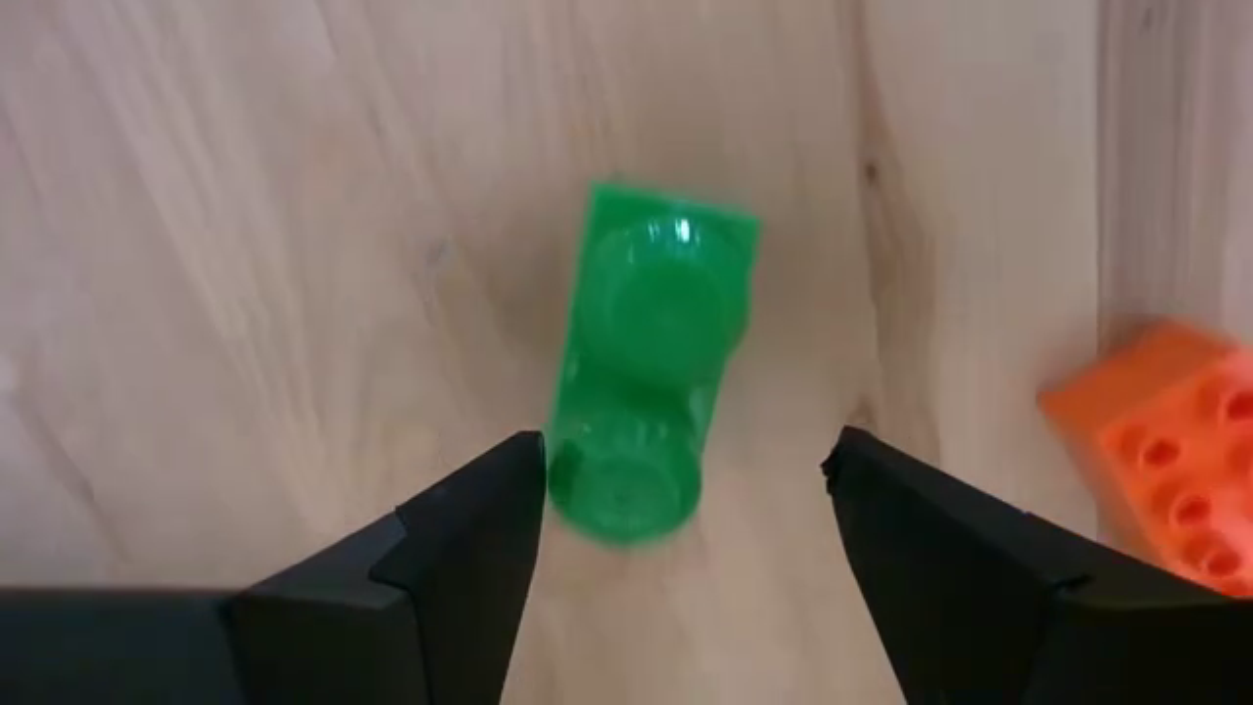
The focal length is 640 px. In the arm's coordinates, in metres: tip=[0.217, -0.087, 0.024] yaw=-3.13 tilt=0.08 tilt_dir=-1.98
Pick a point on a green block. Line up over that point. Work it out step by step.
Green block: at (658, 310)
Spot straight below the gripper: (690, 469)
Error right in the picture ≈ -0.006 m
Error up in the picture ≈ 0.027 m
Picture right, in the arm's axes = (cos(yaw), sin(yaw)) = (cos(-3.13), sin(-3.13)) = (-1.000, -0.012)
Picture up, in the arm's axes = (-sin(yaw), cos(yaw)) = (0.012, -1.000)
Move = error right × picture right + error up × picture up = -0.006 × (-1.000, -0.012) + 0.027 × (0.012, -1.000) = (0.006, -0.027) m
Goal = tip + move = (0.217, -0.087) + (0.006, -0.027) = (0.223, -0.114) m
Length of the move = √(0.006² + (-0.027)²) = 0.028 m
Lined up already (within 0.02 m)? 0.028 ≥ 0.02, so no
